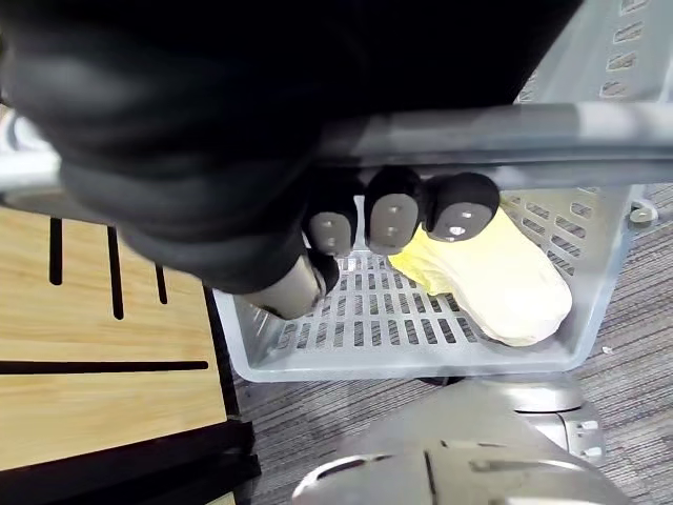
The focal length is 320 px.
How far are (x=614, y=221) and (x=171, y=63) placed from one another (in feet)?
0.885

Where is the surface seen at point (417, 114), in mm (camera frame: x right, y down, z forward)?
(22, -37, 78)

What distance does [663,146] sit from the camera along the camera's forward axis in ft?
0.262

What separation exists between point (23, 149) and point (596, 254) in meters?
0.309

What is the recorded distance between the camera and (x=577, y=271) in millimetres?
245

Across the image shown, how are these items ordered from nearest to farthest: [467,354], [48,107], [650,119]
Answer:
1. [48,107]
2. [650,119]
3. [467,354]

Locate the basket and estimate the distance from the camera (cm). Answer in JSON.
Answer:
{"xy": [421, 363], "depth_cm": 26.7}

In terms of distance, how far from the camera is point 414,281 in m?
0.334

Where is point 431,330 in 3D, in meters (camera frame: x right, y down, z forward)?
(0.095, 0.060, 0.291)

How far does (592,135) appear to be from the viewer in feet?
0.253

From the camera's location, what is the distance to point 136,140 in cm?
4.9

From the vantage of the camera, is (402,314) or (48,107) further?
(402,314)

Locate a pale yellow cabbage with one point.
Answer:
[494,278]

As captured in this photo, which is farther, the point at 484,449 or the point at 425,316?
the point at 425,316

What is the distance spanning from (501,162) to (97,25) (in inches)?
3.45

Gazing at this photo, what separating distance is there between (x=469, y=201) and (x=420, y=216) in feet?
0.044

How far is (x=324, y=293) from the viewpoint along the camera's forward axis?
0.383ft

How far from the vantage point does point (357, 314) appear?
320 mm

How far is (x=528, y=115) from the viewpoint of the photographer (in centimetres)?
7.6
